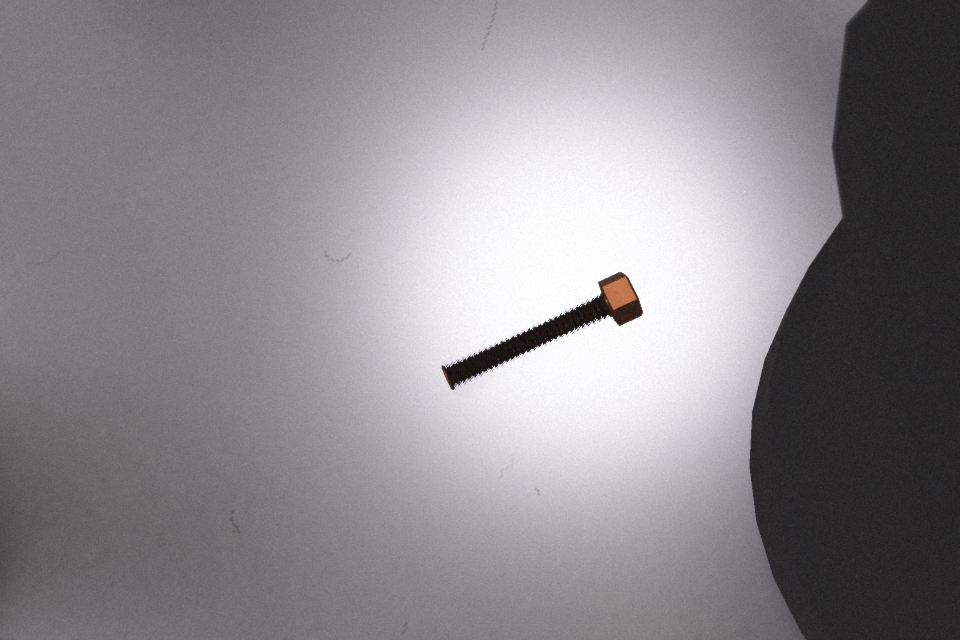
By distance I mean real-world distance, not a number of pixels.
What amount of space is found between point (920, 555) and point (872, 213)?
2.94 inches

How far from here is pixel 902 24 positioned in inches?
3.57

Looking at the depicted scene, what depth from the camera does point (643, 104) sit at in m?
0.227

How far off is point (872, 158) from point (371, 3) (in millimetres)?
150

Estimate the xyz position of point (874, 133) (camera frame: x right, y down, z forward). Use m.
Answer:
(0.034, -0.016, 0.105)

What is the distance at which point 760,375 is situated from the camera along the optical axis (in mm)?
213

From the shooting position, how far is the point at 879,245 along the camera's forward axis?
0.115 metres

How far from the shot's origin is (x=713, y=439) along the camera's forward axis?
21.1 centimetres

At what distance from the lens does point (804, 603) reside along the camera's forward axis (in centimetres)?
18.0

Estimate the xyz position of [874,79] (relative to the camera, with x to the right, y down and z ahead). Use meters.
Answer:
(0.032, -0.020, 0.100)

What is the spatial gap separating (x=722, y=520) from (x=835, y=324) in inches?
1.80

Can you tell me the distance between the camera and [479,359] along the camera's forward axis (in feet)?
0.702

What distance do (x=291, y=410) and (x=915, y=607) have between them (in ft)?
0.363

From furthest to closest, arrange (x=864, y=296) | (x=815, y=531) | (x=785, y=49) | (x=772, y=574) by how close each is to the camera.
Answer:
(x=785, y=49) > (x=772, y=574) > (x=815, y=531) > (x=864, y=296)

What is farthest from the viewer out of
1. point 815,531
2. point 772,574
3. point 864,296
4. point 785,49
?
point 785,49

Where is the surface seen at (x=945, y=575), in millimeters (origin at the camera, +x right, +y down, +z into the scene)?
(64, 35, 169)

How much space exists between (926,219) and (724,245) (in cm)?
11.9

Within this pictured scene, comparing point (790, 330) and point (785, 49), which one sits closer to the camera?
point (790, 330)

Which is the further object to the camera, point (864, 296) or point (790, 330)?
point (790, 330)

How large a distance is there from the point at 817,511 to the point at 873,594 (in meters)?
0.013

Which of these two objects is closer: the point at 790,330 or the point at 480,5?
the point at 790,330

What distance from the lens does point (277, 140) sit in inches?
9.22

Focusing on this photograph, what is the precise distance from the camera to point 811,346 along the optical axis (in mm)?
178
